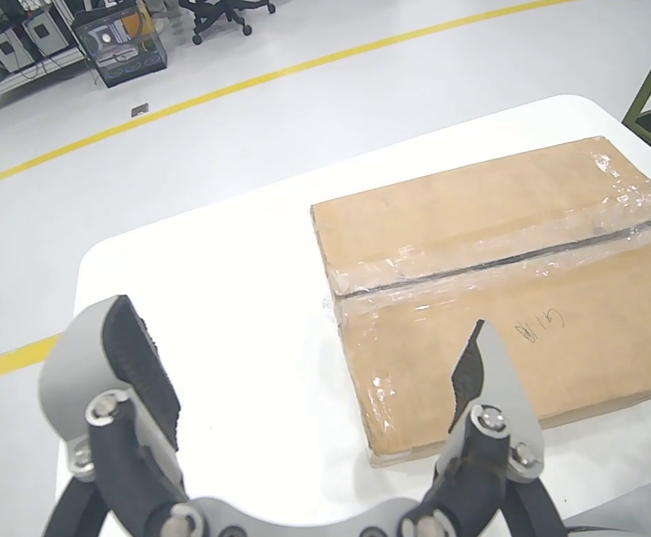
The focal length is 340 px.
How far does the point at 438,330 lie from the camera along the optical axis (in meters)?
0.251

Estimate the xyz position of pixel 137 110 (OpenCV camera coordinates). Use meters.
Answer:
(-1.180, -0.998, 2.095)

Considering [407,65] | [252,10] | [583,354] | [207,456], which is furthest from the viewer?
[252,10]

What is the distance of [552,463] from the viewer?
12.62 inches

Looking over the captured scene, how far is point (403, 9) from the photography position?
242.9 centimetres

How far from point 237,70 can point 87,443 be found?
255.1 cm

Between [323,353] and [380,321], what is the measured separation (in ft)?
0.595

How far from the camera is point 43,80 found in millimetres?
2613

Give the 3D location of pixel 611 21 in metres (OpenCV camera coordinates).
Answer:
(1.775, -1.540, 2.120)

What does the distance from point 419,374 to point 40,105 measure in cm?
330.5

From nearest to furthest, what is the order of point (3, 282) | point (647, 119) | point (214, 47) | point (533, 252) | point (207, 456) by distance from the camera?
point (533, 252)
point (207, 456)
point (647, 119)
point (3, 282)
point (214, 47)

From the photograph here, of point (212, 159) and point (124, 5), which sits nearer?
point (212, 159)

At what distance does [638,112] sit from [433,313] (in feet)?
3.061

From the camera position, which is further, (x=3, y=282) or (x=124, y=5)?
(x=124, y=5)

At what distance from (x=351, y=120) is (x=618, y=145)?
134.2 cm

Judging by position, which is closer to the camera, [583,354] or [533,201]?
[583,354]

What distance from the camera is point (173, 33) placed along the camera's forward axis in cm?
271.2

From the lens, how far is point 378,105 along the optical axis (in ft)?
5.900

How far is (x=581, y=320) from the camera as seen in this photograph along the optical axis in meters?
0.245

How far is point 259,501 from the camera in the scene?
331mm

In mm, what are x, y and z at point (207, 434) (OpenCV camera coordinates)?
(-144, 202, 378)

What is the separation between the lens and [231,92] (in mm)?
2054

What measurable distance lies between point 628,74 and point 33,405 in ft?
10.186
